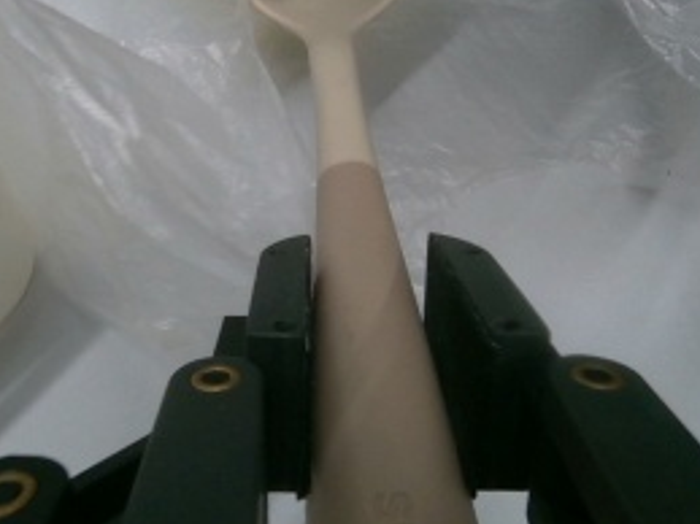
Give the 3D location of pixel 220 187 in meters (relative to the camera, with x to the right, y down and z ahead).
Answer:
(-0.049, -0.028, 0.217)

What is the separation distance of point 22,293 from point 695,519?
0.622 ft

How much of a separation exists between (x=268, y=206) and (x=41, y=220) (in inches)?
3.27

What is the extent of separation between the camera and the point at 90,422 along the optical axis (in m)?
0.173

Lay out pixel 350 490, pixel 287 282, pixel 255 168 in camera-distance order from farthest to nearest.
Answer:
1. pixel 255 168
2. pixel 287 282
3. pixel 350 490

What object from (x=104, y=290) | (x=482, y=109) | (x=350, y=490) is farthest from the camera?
(x=482, y=109)

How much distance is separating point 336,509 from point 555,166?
0.200 m

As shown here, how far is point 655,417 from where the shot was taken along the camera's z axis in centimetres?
6.5

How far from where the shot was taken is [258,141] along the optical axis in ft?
0.740

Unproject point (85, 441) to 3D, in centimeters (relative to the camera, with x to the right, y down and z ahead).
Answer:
(-7.9, 5.4, 16.9)

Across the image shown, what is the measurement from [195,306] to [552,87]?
0.581 ft

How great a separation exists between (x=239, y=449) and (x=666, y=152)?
23.9 centimetres

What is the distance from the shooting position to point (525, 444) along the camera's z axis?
2.97 inches

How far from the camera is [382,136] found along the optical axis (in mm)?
237

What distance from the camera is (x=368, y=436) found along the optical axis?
0.071 metres

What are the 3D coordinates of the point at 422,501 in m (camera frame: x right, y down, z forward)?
(0.008, 0.026, 0.064)

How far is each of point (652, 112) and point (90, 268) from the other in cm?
23.4

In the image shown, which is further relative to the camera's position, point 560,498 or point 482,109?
point 482,109

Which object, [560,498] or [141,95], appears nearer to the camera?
[560,498]

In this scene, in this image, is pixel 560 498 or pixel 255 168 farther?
pixel 255 168

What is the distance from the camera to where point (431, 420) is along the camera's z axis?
0.245 ft

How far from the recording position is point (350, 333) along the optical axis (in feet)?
0.281

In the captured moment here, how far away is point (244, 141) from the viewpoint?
8.87 inches
